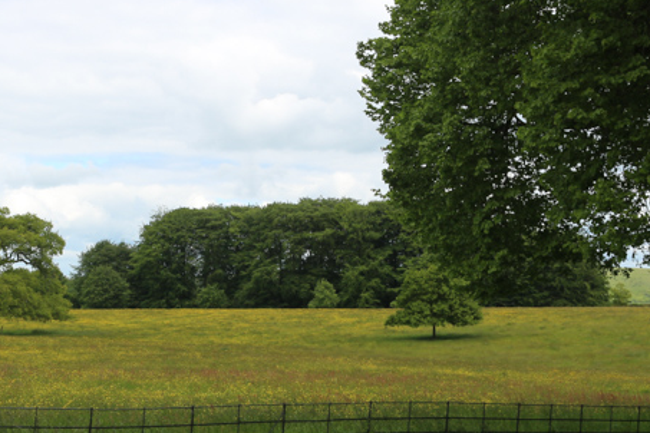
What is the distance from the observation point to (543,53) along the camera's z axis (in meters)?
18.6

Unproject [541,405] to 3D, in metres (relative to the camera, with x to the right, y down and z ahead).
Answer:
(6.68, 5.90, 28.12)

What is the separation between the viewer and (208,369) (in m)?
44.4

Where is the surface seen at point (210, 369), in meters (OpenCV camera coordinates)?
(-5.85, 7.78, 44.51)

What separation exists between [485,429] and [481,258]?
5531 millimetres

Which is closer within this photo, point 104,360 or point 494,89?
point 494,89

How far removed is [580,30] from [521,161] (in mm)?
4652

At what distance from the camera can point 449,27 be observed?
2092 cm

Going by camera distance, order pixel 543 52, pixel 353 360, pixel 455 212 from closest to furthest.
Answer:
1. pixel 543 52
2. pixel 455 212
3. pixel 353 360

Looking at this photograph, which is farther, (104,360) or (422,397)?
(104,360)

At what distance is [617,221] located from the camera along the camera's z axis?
1948cm

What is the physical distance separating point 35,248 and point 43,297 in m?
4.87

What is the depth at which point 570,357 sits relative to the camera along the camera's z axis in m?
65.4

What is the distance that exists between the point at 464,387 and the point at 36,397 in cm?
1983

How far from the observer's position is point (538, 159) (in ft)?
75.7

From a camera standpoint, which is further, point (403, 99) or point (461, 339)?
point (461, 339)

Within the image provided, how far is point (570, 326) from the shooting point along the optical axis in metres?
80.6

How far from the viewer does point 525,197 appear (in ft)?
77.1

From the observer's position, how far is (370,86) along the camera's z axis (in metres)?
27.1

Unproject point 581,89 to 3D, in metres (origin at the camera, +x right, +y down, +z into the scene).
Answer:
(5.33, -2.62, 19.54)

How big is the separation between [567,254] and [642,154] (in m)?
3.85

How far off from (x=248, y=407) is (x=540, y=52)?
41.6 ft

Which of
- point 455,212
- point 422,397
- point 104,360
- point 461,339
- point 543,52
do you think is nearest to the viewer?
point 543,52
